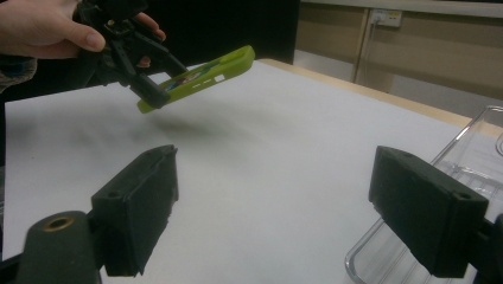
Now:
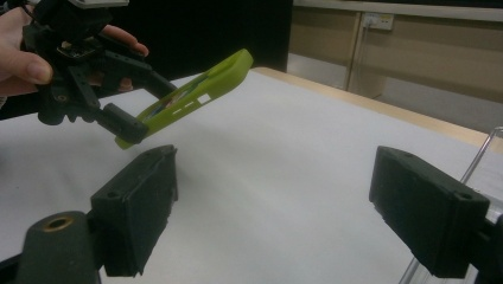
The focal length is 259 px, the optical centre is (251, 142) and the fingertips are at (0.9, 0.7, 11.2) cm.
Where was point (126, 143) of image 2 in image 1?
[149, 107]
